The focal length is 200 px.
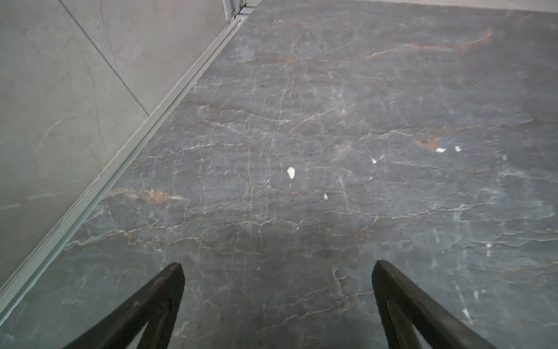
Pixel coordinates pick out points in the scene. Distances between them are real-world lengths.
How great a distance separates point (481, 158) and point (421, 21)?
22.0 cm

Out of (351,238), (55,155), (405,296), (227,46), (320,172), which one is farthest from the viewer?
(227,46)

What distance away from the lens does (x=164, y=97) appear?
0.964 feet

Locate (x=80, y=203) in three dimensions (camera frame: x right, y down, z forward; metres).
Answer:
(-0.202, 0.035, 0.199)

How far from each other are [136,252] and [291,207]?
0.12m

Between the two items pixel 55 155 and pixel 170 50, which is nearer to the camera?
pixel 55 155

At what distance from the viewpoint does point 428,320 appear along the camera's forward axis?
61mm

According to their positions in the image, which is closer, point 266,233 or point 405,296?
point 405,296

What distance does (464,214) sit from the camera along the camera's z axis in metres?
0.14

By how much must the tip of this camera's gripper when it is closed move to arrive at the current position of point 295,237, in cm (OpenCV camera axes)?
(1.3, -0.3, 4.9)

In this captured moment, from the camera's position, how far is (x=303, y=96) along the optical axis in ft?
0.71

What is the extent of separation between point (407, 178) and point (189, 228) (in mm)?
179

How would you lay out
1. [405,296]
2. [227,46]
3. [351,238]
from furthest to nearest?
[227,46]
[351,238]
[405,296]

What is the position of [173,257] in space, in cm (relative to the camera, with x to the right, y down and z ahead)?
(-7.7, 6.2, 14.4)

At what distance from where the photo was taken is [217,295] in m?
0.13

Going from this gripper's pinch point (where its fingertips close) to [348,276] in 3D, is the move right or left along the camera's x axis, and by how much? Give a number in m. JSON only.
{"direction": "right", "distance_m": 0.046}

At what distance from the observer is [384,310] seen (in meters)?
0.09

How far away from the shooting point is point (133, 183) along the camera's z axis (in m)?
0.18

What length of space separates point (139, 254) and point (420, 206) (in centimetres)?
21.4

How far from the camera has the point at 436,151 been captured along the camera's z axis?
0.554 ft

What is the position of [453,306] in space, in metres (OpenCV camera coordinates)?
(0.104, 0.077, 0.116)

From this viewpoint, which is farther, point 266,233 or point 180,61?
point 180,61

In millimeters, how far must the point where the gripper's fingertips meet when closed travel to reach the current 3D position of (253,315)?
49

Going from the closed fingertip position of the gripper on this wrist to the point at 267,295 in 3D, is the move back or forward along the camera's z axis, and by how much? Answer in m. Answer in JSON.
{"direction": "forward", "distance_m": 0.033}

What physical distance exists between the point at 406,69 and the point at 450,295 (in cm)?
21.3

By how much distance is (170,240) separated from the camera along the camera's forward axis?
0.15 metres

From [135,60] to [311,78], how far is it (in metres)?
0.22
